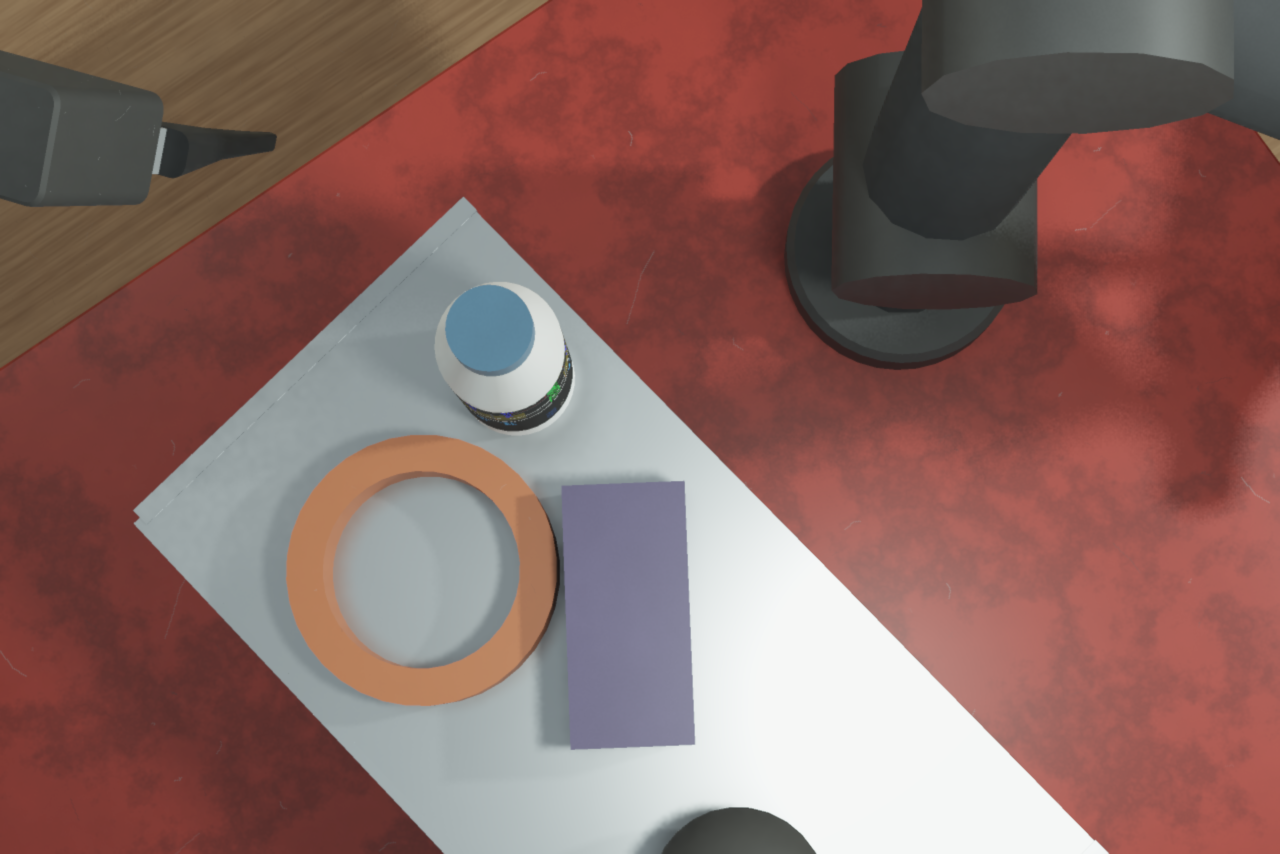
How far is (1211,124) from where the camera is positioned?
1.194 m

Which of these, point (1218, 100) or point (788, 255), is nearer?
point (1218, 100)

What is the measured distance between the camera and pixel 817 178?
116.1 centimetres

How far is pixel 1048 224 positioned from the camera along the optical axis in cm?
119.0

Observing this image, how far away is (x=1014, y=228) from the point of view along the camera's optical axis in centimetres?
97.0

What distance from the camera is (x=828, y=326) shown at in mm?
1151

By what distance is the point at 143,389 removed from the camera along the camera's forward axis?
1190mm

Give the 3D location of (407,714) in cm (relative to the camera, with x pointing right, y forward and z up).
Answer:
(-9.1, 85.4, -11.3)

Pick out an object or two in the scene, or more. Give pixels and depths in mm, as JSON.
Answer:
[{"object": "block", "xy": [628, 615], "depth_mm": 820}]

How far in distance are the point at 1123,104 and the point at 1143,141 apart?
0.541 meters

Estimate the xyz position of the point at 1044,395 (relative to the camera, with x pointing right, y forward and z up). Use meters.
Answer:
(0.219, 1.179, 0.017)

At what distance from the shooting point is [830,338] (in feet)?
3.796

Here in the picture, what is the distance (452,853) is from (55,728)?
402mm

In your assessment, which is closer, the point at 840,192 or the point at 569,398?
the point at 569,398

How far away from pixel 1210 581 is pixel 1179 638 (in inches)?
1.38

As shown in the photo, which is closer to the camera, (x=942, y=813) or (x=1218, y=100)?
(x=1218, y=100)

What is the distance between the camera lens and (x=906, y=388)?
1181mm

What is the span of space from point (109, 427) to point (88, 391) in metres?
0.023
